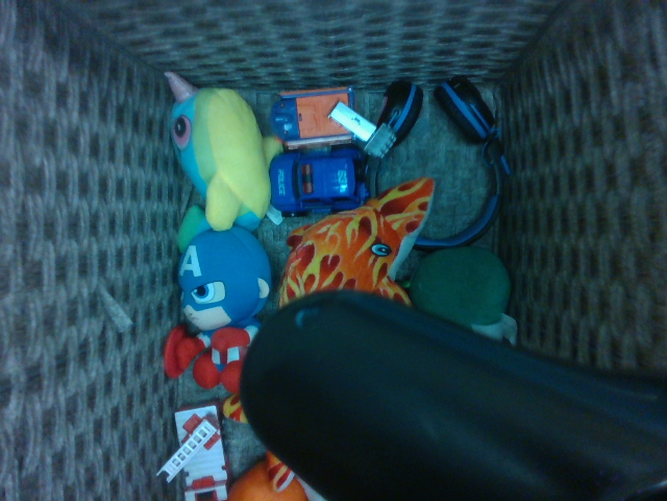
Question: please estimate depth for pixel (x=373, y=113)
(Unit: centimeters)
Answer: 49.1 centimeters

